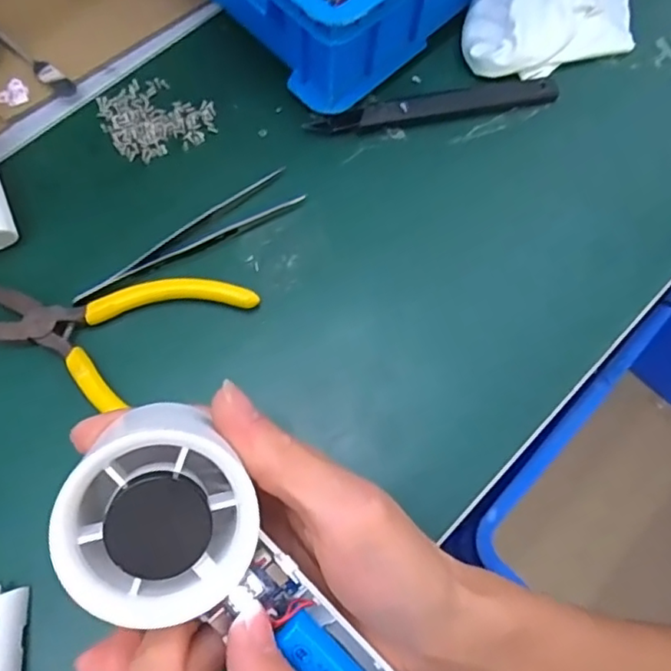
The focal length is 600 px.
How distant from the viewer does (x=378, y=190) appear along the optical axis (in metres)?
0.326

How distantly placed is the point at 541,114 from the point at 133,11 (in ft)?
0.819

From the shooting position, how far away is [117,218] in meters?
0.313

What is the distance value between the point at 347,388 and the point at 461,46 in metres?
0.218

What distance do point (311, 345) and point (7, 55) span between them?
0.799 ft

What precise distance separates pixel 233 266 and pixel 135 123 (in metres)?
0.104

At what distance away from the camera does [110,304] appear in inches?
11.34

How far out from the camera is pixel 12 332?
0.284m

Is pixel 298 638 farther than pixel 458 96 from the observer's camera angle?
No

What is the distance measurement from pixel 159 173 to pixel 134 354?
0.338 feet

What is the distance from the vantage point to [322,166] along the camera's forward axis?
0.328 metres

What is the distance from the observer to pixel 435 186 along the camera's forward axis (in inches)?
13.09

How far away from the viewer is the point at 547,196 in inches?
13.28

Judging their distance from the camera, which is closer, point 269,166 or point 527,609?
point 527,609

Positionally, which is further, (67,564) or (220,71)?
(220,71)

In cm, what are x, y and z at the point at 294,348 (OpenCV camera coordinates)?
(-2.0, 0.6, 29.8)

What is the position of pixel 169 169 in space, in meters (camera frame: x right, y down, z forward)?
(-0.090, -0.090, 0.327)

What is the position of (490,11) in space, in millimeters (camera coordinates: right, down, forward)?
(91, -190, 354)

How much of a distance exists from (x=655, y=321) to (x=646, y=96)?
1.247ft

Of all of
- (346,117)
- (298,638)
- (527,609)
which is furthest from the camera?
(346,117)

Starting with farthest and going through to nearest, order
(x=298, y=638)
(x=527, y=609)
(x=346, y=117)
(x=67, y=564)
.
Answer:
(x=346, y=117) → (x=527, y=609) → (x=298, y=638) → (x=67, y=564)

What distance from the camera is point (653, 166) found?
0.342 m

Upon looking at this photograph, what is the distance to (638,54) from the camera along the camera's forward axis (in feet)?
1.180
